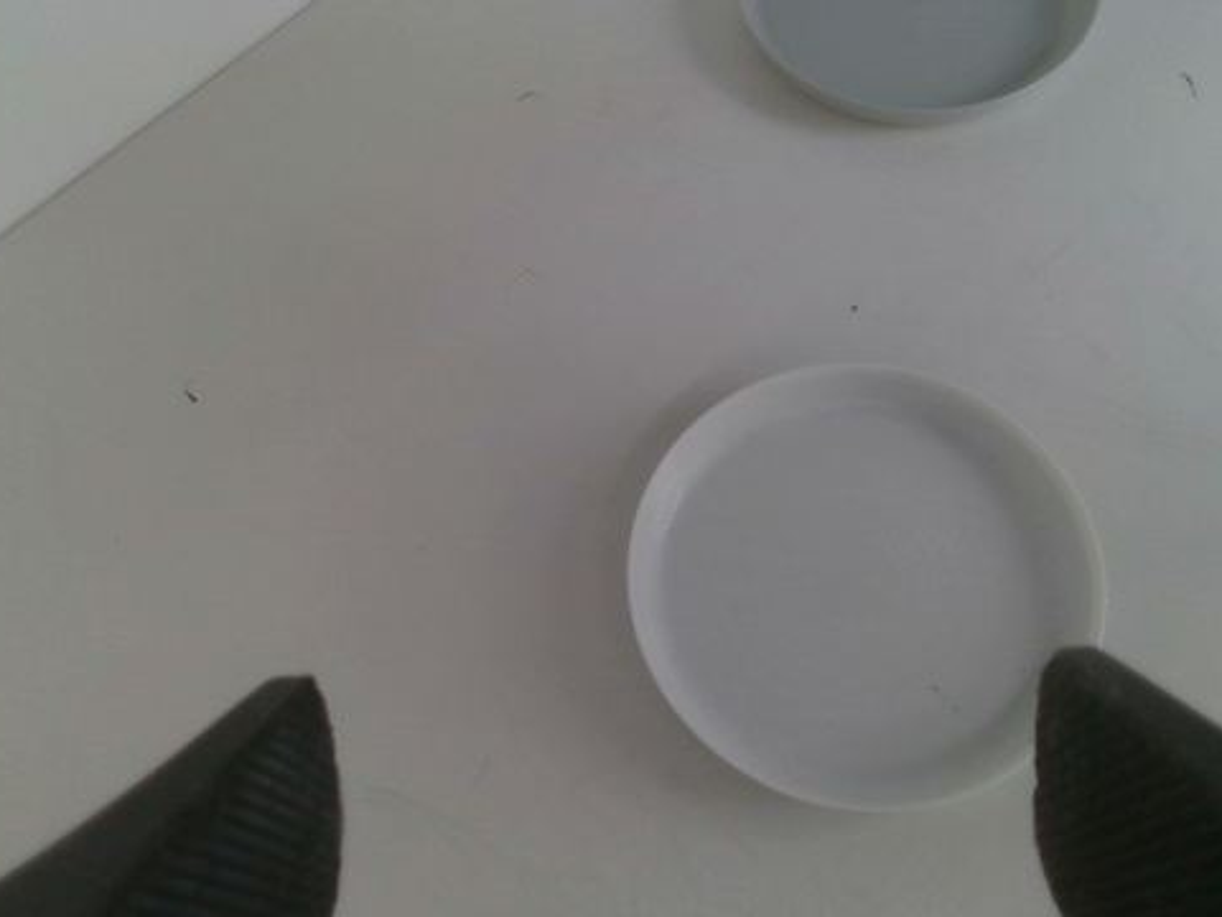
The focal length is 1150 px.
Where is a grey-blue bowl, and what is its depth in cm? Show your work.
Location: (917, 39)
Endpoints: (772, 63), (1062, 63)
Size in the image = 1062 − 772 = 290 px
Real size ≈ 14.7 cm
Distance = focal length × real size / size in the image = 1150 × 14.7 / 290 = 58.3 cm
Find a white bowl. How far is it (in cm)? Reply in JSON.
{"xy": [866, 584], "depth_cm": 46.4}
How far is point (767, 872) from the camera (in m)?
0.430
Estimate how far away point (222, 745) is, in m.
0.099
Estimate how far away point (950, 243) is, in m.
0.551
